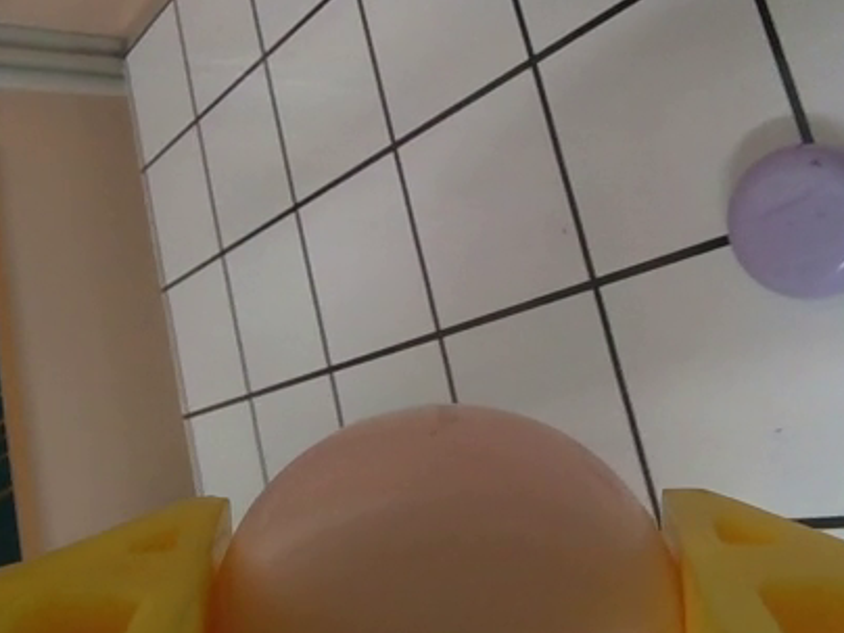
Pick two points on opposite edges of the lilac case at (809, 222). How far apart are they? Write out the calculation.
Actual span ≈ 4.9 cm
Edge pixels: (809, 143), (809, 299)
Span in the image = 299 - 143 = 156 px
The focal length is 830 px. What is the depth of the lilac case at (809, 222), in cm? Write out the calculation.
Distance from the camera = focal length * actual span / span in the image = 830 * 4.9 / 156 = 26.1 cm
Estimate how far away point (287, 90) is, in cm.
50.5
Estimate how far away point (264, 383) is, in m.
0.540
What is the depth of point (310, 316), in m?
0.497
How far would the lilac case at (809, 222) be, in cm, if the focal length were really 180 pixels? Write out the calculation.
Distance from the camera = focal length * actual span / span in the image = 180 * 4.9 / 156 = 5.7 cm
